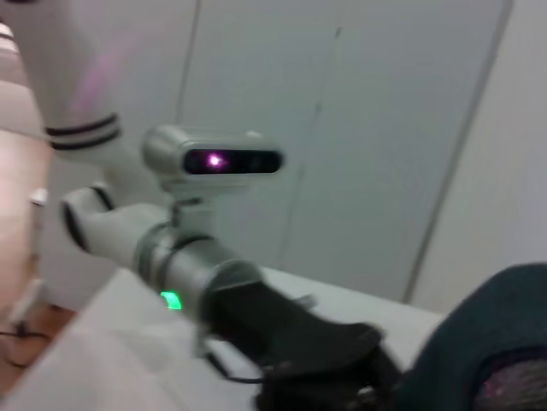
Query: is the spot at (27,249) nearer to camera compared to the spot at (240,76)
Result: no
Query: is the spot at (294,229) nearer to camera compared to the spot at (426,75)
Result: no
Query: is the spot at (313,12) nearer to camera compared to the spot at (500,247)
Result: no
